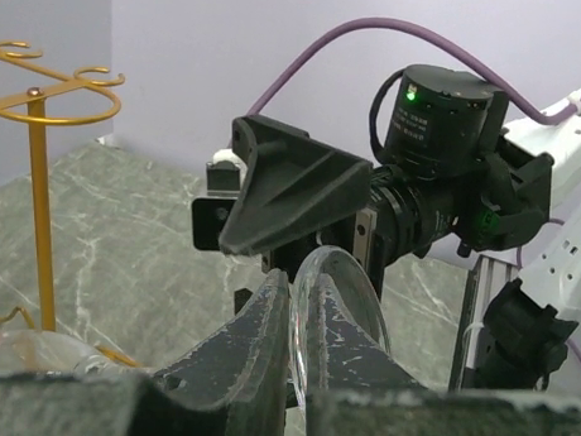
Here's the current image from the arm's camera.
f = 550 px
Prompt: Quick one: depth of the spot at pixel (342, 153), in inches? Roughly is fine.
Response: It's roughly 10 in from the lens.

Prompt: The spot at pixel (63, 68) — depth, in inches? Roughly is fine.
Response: I'd estimate 35 in.

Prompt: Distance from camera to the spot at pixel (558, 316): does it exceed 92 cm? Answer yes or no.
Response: No

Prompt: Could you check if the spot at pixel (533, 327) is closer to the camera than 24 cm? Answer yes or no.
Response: No

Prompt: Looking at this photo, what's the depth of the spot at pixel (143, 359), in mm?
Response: Somewhere near 614 mm.

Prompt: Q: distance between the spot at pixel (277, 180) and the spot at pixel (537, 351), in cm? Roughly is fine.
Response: Looks like 42 cm.

